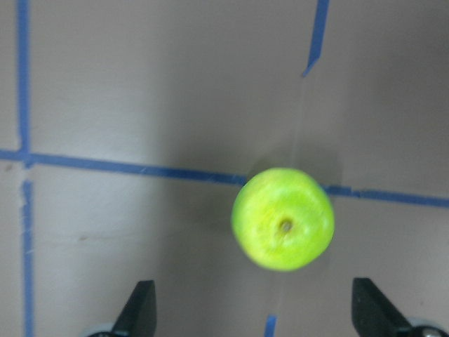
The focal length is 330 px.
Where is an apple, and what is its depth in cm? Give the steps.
Pixel: (283, 213)
Edge pixels: (251, 179), (313, 259)
Apparent span = √((313 − 251)² + (259 − 179)²) = 101 px
True span ≈ 7.6 cm
Depth = focal length × true span / apparent span = 330 × 7.6 / 101 = 24.8 cm
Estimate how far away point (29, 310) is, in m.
0.316
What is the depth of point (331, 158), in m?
0.297
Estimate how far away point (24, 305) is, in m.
0.315
